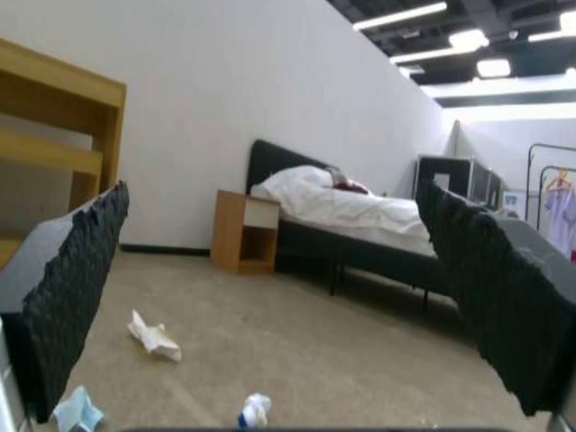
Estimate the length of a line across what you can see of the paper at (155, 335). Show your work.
True size ≈ 8.2 cm
Opposite edges: (144, 346), (164, 328)
Size in pixels = sqrt((164 - 144)^2 + (346 - 328)^2) = 27 px
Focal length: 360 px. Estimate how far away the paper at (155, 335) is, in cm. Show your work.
Distance from the camera = focal length * true size / size in pixels = 360 * 8.2 / 27 = 109.3 cm
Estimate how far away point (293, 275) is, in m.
2.868
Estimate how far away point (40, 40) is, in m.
2.060
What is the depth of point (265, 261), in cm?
269.0
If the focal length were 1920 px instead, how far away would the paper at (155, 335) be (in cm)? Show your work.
Distance from the camera = focal length * true size / size in pixels = 1920 * 8.2 / 27 = 583.1 cm
